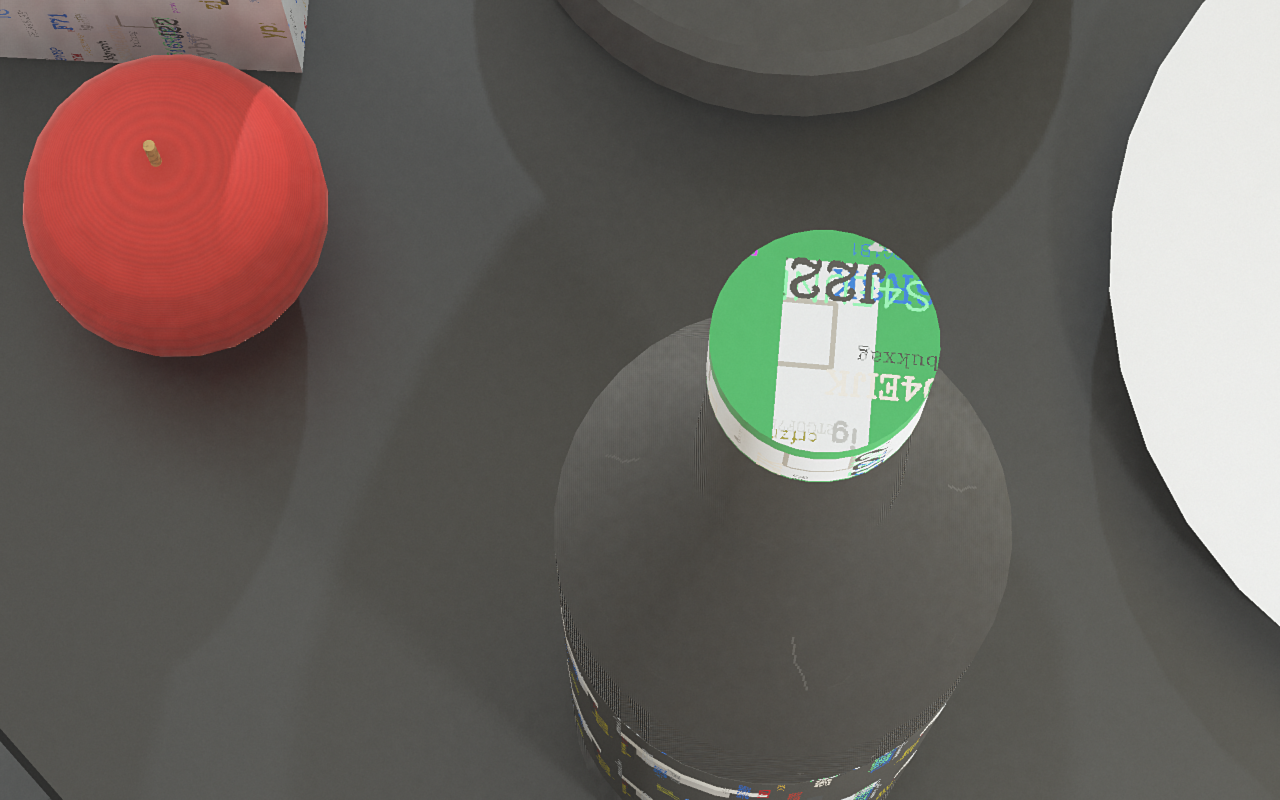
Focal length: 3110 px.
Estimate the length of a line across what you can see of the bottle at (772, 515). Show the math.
Real size ~ 7.5 cm
Edge pixels: (554, 515), (1010, 515)
Size in the image = 1010 - 554 = 456 px
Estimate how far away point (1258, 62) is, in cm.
71.7
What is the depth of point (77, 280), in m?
0.669
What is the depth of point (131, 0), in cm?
69.2
